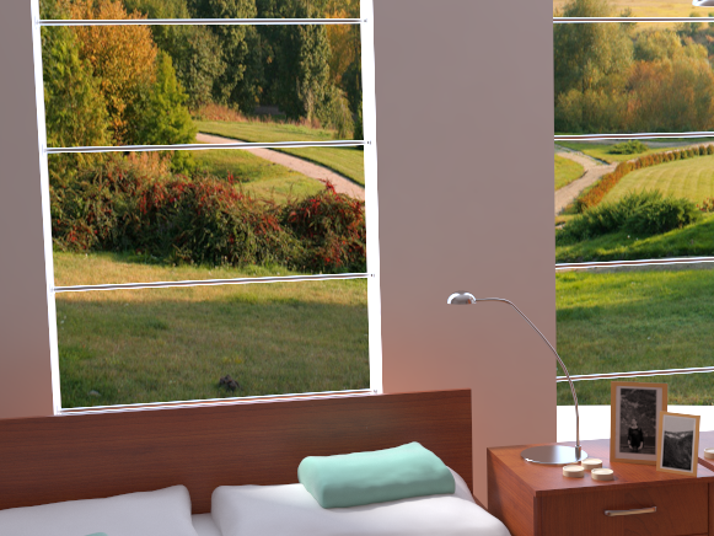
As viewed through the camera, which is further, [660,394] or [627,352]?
[627,352]

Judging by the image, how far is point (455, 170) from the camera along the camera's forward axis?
3.03 m

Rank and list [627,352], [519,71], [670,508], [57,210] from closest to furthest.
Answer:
[670,508]
[519,71]
[57,210]
[627,352]

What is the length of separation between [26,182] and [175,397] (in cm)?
235

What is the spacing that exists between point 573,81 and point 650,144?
0.46m

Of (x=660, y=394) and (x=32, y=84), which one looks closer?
(x=660, y=394)

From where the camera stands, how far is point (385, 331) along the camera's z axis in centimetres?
304

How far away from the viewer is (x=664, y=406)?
8.45 ft

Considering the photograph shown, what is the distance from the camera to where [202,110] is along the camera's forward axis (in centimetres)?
495

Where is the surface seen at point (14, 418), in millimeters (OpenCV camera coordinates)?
(-831, 365, 2648)

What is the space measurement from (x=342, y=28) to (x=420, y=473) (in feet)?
9.78

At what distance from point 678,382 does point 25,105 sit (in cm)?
344

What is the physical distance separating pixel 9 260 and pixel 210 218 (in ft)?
7.14

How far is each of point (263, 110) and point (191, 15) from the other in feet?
1.73

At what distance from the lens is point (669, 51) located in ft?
16.3

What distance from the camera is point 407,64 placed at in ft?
9.78

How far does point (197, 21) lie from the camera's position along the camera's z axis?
2.95m

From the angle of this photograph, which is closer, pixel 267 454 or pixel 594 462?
pixel 594 462

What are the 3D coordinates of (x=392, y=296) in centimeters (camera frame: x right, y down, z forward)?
(10, 8, 303)

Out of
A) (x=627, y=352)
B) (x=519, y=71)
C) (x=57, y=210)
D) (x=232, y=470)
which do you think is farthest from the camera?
(x=627, y=352)

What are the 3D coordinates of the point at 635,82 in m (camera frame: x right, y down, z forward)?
(1.28, -0.85, 5.00)

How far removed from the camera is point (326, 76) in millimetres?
5019

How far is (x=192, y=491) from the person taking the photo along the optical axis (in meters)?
2.74
